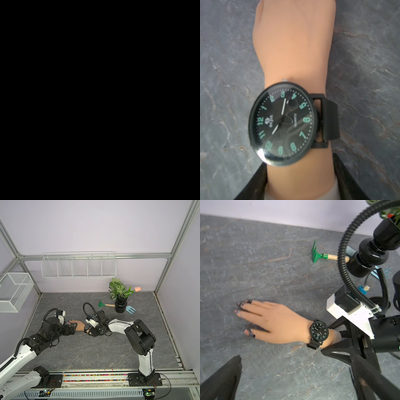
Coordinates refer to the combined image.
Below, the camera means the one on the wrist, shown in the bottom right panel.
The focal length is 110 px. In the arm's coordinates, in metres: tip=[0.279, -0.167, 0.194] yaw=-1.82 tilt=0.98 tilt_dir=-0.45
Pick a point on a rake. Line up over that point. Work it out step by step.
Rake: pixel (315, 254)
Spot straight below the gripper: (270, 362)
Offset right in the image ≈ 0.129 m
Offset up in the image ≈ 0.326 m
Image right, in the arm's axes = (cos(yaw), sin(yaw)) = (cos(-1.82), sin(-1.82)) = (-0.247, -0.969)
Image up, in the arm's axes = (-sin(yaw), cos(yaw)) = (0.969, -0.247)
Move = offset right × image right + offset up × image up = 0.129 × (-0.247, -0.969) + 0.326 × (0.969, -0.247) = (0.284, -0.206) m
New position = tip + move = (0.279, -0.167) + (0.284, -0.206) = (0.563, -0.373) m
Distance to move = √(0.284² + (-0.206)²) = 0.351 m
Lined up before the move (within 0.02 m)? 0.351 ≥ 0.02, so no
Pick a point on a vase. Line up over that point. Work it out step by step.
Vase: pixel (373, 252)
Spot straight below the gripper: (270, 362)
Offset right in the image ≈ 0.288 m
Offset up in the image ≈ 0.295 m
Image right, in the arm's axes = (cos(yaw), sin(yaw)) = (cos(-1.82), sin(-1.82)) = (-0.247, -0.969)
Image up, in the arm's axes = (-sin(yaw), cos(yaw)) = (0.969, -0.247)
Move = offset right × image right + offset up × image up = 0.288 × (-0.247, -0.969) + 0.295 × (0.969, -0.247) = (0.215, -0.352) m
New position = tip + move = (0.279, -0.167) + (0.215, -0.352) = (0.494, -0.519) m
Distance to move = √(0.215² + (-0.352)²) = 0.412 m
Lined up before the move (within 0.02 m)? 0.412 ≥ 0.02, so no
